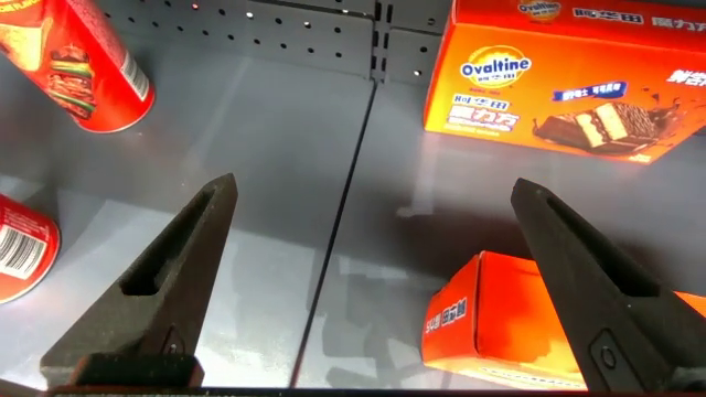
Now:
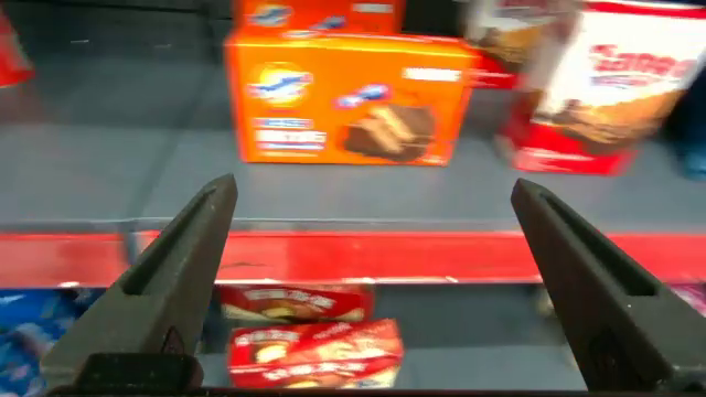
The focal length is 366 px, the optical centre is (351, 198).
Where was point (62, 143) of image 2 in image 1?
hidden
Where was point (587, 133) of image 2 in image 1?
out of view
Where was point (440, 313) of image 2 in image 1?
hidden
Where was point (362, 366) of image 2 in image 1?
out of view
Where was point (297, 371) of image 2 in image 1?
out of view
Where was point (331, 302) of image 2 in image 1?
hidden
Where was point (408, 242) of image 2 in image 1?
out of view
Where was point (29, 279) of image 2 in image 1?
out of view
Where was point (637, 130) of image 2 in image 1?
out of view
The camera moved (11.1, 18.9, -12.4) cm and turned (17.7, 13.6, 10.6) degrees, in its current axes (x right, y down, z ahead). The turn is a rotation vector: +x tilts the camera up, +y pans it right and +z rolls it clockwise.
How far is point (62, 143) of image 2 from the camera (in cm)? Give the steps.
In image 1: hidden, so can't triangulate
Depth by eye ~ 32.2 cm
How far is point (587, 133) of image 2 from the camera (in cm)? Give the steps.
In image 1: out of view, so can't triangulate
Depth by eye ~ 31.7 cm
